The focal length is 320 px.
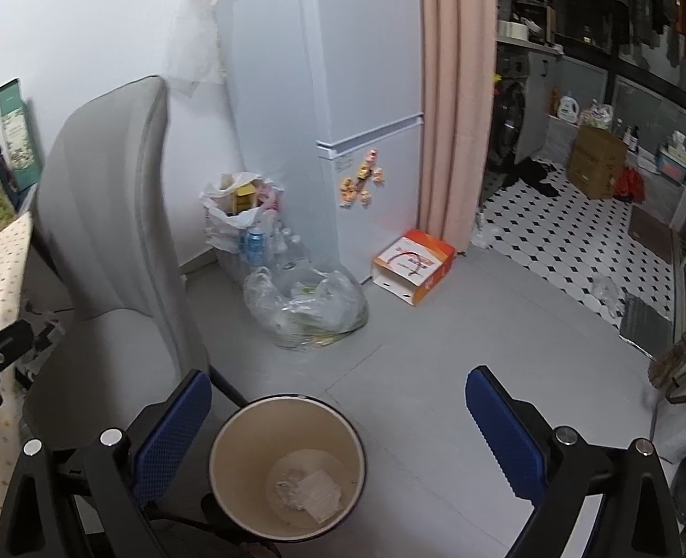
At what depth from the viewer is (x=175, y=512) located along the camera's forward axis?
631mm

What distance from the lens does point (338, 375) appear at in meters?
0.97

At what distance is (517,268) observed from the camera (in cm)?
125.5

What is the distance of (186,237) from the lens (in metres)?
1.24

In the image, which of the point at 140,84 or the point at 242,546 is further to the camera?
the point at 242,546

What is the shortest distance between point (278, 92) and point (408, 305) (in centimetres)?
83.2

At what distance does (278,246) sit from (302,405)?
0.67 meters

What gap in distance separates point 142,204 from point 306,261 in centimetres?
82.8

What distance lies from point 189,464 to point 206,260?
88.8 centimetres

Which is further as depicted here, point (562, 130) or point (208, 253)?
point (562, 130)

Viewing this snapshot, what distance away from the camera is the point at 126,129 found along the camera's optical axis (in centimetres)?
34.7

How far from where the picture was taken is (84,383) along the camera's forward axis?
0.47m

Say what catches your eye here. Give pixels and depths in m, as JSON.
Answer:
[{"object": "grey chair", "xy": [112, 233], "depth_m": 0.508}]

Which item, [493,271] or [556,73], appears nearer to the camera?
[493,271]

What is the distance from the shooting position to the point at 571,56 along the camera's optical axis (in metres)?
1.56

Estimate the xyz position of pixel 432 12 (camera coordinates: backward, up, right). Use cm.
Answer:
(-72.1, 83.0, 28.6)

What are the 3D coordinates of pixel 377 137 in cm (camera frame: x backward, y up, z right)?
(-90.0, 42.4, 10.5)

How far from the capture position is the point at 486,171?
150.1cm
